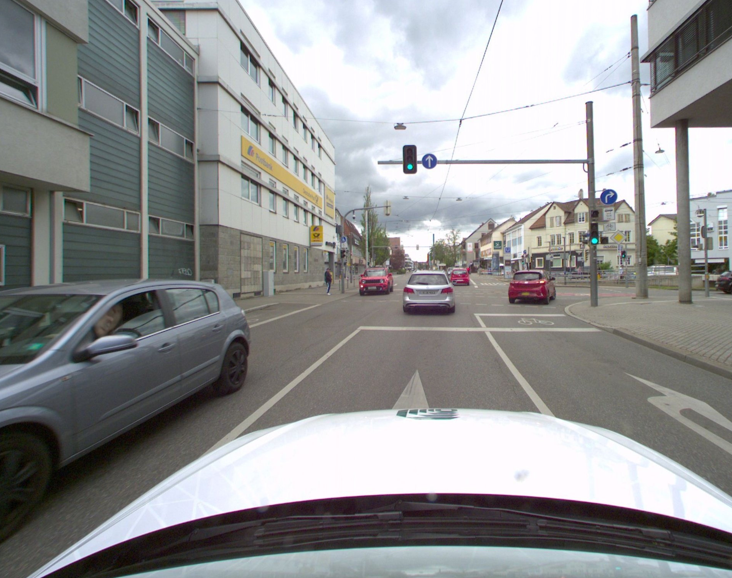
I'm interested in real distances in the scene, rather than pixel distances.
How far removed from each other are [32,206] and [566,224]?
62.6 metres

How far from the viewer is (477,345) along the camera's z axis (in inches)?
291

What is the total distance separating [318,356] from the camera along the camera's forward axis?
6792 mm

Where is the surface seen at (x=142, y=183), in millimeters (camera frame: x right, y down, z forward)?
(-7829, -3793, 14566)

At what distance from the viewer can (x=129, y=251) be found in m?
14.1

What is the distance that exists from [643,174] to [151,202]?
67.8ft

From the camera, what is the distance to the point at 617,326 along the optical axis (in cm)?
822

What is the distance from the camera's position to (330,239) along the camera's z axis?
3916 centimetres

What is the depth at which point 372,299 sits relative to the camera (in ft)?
64.8

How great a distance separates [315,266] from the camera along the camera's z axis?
33.7 metres

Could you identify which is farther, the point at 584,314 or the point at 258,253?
the point at 258,253

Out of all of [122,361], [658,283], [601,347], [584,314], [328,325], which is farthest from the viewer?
[658,283]

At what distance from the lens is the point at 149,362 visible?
365 centimetres

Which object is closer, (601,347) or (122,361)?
(122,361)

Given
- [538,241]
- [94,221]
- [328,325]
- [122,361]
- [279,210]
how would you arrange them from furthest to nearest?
[538,241] → [279,210] → [94,221] → [328,325] → [122,361]

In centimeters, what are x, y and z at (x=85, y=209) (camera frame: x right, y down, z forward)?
(-818, -238, 1239)

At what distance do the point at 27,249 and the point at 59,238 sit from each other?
79cm

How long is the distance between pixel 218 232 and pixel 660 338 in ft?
56.1

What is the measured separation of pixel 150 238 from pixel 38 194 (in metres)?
3.96

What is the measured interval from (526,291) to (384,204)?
40.8 feet

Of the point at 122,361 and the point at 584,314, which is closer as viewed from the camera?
the point at 122,361

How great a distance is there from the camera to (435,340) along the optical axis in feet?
26.0

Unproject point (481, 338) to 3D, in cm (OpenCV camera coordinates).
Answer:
(260, 109, 806)
